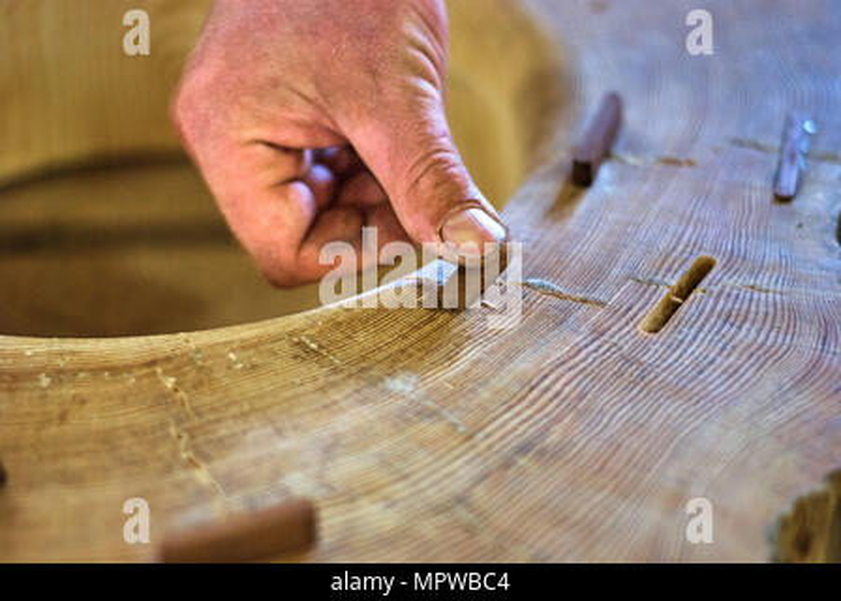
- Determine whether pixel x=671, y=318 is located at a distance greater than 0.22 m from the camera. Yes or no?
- Yes
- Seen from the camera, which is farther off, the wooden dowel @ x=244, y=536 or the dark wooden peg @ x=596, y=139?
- The dark wooden peg
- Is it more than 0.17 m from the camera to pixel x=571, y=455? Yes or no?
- Yes
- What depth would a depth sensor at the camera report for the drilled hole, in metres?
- 0.337 m
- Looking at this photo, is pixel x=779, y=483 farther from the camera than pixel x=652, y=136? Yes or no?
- No
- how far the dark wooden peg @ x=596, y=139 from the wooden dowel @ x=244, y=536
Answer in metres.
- 0.194 m
